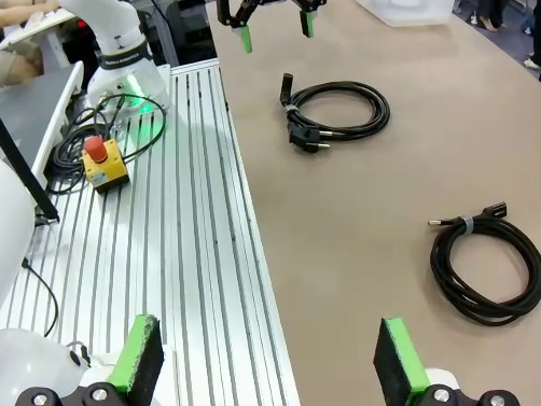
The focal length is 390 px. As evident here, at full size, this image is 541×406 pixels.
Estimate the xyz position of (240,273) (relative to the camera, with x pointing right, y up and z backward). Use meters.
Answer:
(-0.044, -0.105, -0.577)

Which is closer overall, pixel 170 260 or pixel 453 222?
pixel 453 222

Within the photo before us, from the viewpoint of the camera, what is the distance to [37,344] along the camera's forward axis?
25.8cm

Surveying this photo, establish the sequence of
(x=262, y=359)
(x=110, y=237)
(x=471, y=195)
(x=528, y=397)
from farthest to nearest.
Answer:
(x=110, y=237), (x=262, y=359), (x=471, y=195), (x=528, y=397)

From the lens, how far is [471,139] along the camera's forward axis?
20.06 inches

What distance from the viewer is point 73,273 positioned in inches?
23.93

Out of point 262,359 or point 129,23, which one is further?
point 129,23

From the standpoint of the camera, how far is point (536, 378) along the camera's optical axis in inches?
11.15

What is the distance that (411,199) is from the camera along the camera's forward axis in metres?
0.45

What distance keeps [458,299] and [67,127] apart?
0.94 meters

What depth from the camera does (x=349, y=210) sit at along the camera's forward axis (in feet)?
1.47

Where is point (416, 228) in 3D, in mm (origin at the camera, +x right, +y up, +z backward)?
(165, -28, -418)

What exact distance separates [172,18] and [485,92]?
2.25 metres

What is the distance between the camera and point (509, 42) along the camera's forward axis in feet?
8.72

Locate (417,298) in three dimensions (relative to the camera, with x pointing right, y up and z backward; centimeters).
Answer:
(14.7, -9.4, -36.2)

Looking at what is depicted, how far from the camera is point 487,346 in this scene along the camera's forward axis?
0.32 meters

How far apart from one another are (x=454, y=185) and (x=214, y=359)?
385mm

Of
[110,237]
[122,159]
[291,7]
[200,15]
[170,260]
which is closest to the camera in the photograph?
[170,260]

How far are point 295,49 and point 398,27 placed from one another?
0.25 metres

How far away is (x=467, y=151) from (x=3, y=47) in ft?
7.43

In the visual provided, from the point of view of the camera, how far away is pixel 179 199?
27.29 inches

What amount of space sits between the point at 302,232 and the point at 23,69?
7.832ft

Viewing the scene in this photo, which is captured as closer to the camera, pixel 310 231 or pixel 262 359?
pixel 310 231
